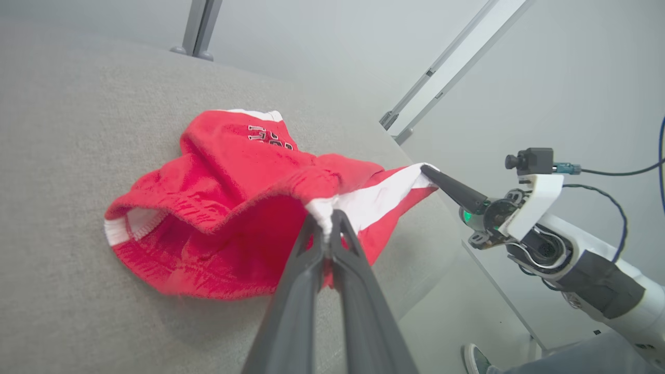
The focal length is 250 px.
distance camera the point at 323,42
[inches] Just the number. 32.6
Work out how far the point at 323,42 is from the point at 520,217. [inches] Just the number. 32.0
Estimate how far from the lens the point at 440,178 is. [inches] Just the number. 12.0
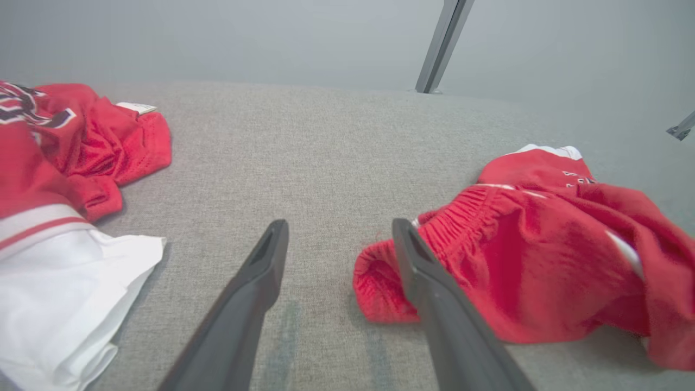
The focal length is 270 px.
distance camera the shorts located at 543,255
[inches] Just the number. 5.3
Work out how far the point at 64,227 is from the shorts located at 543,255. [inches] Just the number. 10.1
Estimate how far from the lens the point at 519,176 is. [inches] Just the number. 8.3
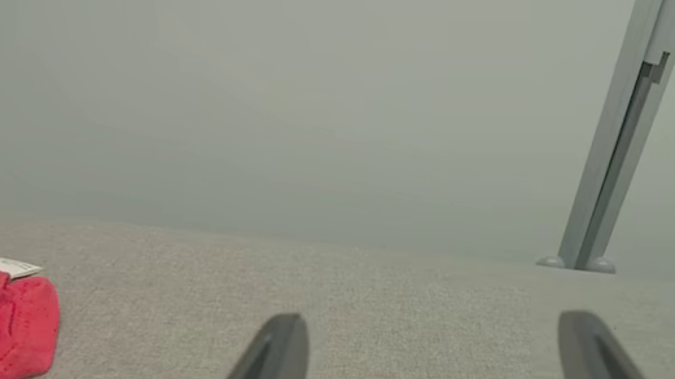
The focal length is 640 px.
distance camera the point at 351,252
[inches] Just the number. 17.6
Work out how far the point at 500,1 is from the point at 600,242. [inches] Just the number. 12.6
Estimate how far from the lens the point at 263,224 is. [inches] Just the number. 29.7
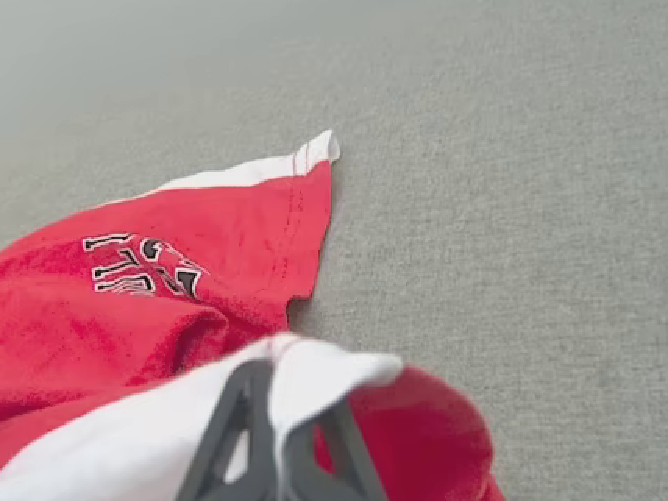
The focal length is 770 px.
distance camera the point at 189,286
[inches] Just the number. 10.4
Work out how far the point at 595,91 is from the point at 651,234. [inches] Just the number. 3.2
Estimate how far from the lens the point at 336,127 is. [inches] Just the number. 13.6
